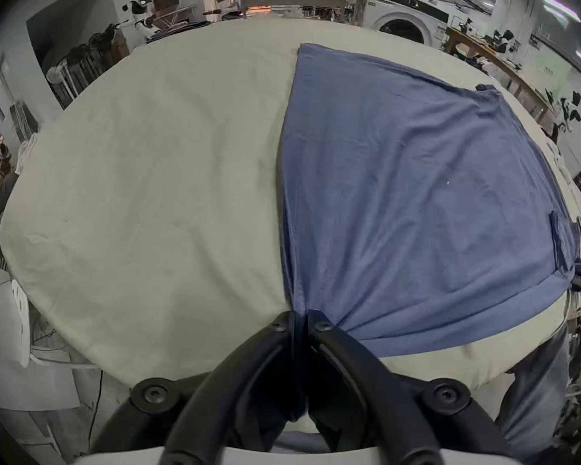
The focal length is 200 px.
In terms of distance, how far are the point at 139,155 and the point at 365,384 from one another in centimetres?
27.4

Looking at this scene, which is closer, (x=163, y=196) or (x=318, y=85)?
(x=163, y=196)

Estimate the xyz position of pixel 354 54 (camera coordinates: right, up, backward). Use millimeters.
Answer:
(127, 361, -287)

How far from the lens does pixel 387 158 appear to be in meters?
0.19

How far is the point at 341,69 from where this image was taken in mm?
249

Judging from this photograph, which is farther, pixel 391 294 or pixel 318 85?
pixel 318 85

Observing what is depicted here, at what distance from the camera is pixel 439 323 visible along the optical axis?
0.15m

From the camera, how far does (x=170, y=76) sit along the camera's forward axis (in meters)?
0.24

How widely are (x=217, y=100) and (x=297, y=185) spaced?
15.0 cm

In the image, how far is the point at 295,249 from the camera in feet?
0.55

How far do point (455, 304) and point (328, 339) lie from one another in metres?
0.17

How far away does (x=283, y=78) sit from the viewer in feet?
0.73

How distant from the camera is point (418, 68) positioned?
0.30 m

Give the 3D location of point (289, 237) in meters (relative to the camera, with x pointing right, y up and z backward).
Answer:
(-0.001, -0.005, -0.172)

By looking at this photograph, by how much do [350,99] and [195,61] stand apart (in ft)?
1.01

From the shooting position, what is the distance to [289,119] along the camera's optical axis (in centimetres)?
20.0

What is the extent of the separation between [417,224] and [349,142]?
0.11 metres

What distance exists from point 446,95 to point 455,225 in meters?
0.29

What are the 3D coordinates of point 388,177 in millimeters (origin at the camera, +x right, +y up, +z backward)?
(102, 57, -189)

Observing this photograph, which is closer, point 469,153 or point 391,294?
point 391,294

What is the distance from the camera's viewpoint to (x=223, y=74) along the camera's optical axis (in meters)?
0.23
